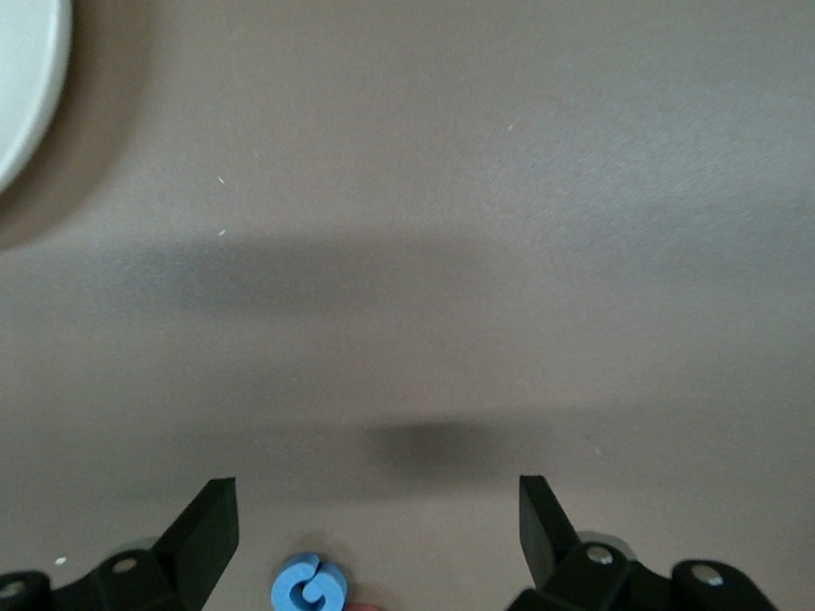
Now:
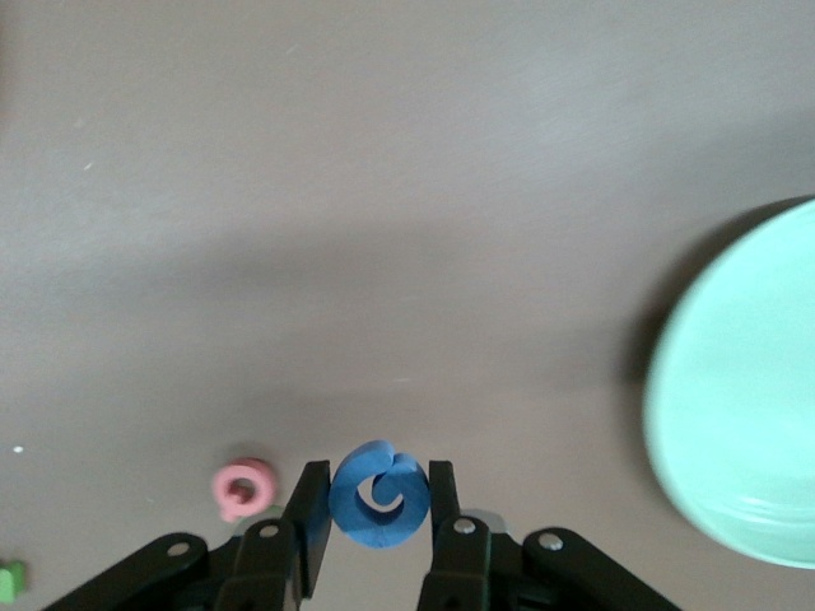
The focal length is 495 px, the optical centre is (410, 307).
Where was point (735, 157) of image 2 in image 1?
out of view
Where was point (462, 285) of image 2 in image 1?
[667, 447]
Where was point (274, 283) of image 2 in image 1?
[428, 410]
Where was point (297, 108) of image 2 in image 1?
[500, 204]
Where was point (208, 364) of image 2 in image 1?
[323, 495]
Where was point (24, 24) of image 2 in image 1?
[185, 63]
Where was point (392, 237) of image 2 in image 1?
[590, 376]
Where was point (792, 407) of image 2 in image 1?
out of view
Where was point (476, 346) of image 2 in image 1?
[670, 524]
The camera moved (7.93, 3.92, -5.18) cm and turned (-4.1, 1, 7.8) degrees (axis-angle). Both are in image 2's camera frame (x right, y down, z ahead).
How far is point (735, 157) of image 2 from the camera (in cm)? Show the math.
In image 1: out of view, so can't triangulate
Depth ≈ 23.7 cm
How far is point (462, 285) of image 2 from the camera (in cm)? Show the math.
In image 1: (667, 447)
Lens distortion: small
Without the rotation = (667, 447) rotated by (4.1, -1, -7.8) degrees = (666, 374)
Shift in x = 666 - 462 = 204 px
Pixels from centre = 666 - 410 = 256 px
Depth = (focal length × move right - pixels from centre × move ahead) / shift = (495 × 7.93 - 256 × (-5.18)) / 204 = (3925.35 - (-1326.08)) / 204 = 5251.43 / 204 = 25.7 cm
